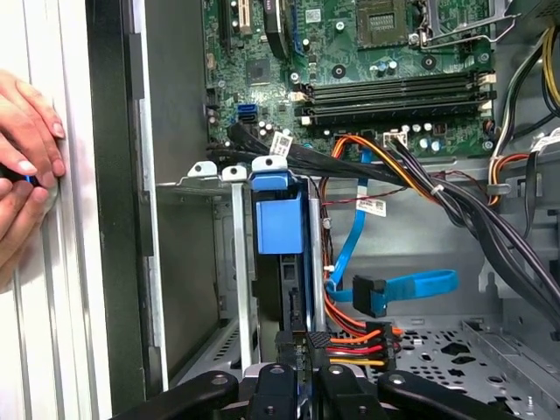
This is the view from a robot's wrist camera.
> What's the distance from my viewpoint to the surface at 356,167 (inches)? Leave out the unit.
9.7
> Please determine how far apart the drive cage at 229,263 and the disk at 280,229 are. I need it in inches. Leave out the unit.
6.9
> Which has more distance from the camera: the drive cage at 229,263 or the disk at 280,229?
drive cage
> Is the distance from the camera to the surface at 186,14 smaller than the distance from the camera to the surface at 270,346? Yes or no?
No.
